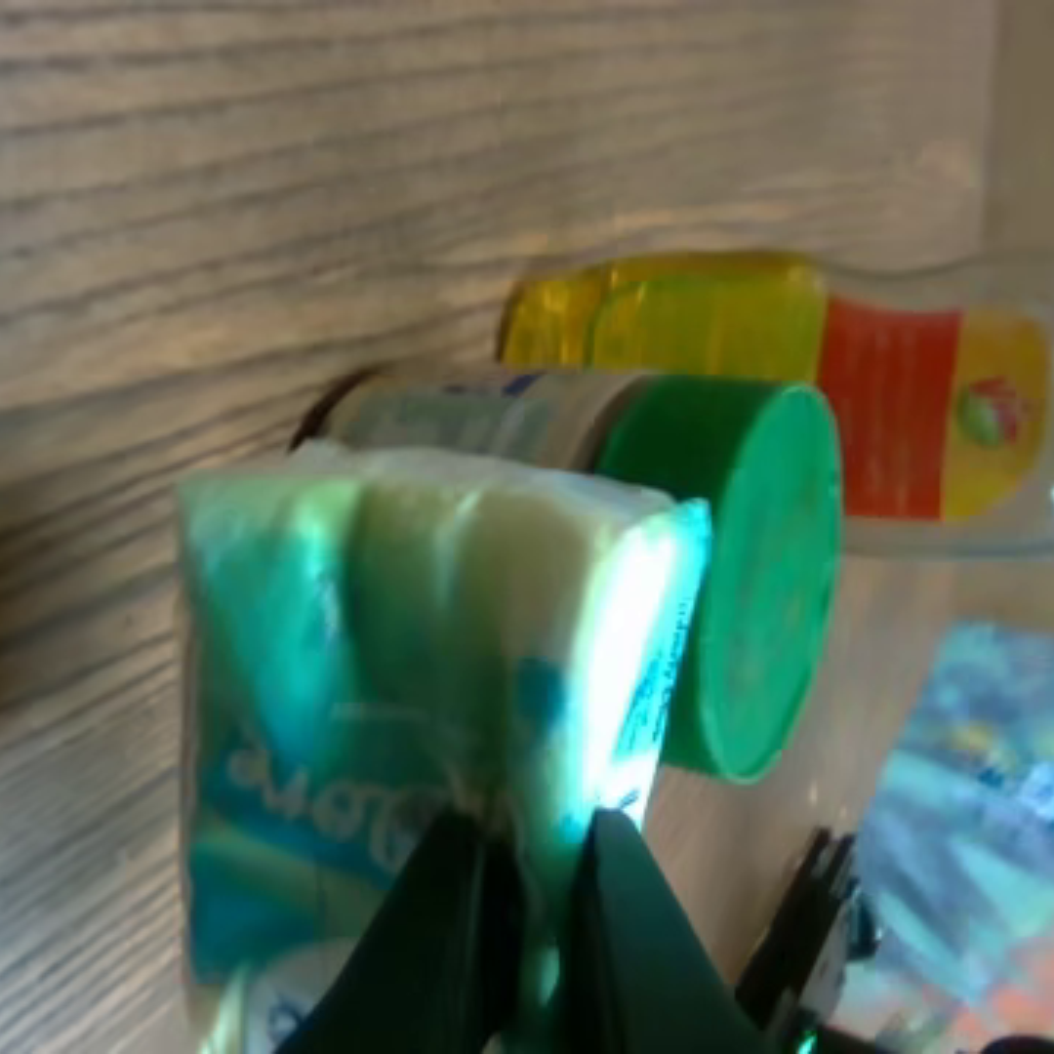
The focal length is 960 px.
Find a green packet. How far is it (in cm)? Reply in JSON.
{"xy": [437, 598], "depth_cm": 9.0}
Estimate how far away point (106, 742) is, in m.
0.15
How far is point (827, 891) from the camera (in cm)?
51.5
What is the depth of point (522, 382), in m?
0.16
